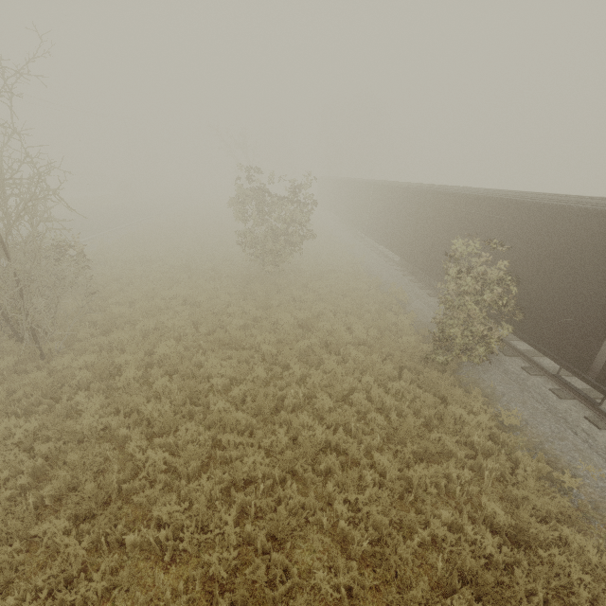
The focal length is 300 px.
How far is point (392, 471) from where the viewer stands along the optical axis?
6043 mm

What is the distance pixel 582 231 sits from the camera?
23.5ft

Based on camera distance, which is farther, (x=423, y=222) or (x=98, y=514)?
(x=423, y=222)

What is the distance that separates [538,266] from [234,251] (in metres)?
17.3

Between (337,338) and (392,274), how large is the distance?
898 cm

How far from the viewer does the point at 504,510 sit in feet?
17.5

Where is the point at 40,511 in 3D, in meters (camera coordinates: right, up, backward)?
(-4.51, -3.58, -5.20)

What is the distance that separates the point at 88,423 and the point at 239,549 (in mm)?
4235

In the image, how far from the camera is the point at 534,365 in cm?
942

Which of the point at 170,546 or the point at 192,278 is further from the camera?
the point at 192,278

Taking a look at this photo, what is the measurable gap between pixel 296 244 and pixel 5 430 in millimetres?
13243

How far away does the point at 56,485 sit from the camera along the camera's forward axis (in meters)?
5.23

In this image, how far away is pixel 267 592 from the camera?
4184 mm

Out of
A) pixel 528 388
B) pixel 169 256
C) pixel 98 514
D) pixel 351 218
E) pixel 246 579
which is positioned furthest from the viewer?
pixel 351 218

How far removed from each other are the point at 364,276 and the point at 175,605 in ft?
50.2

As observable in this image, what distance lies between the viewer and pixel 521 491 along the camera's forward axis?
5734 millimetres

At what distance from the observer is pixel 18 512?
16.1 ft

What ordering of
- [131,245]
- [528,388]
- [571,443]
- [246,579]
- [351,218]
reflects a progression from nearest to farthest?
[246,579] → [571,443] → [528,388] → [131,245] → [351,218]

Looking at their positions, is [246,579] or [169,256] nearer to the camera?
[246,579]

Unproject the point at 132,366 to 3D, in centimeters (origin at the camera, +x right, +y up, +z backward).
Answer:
(-446, -167, -790)

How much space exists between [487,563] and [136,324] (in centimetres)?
1156

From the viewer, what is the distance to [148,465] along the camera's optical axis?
5594 mm
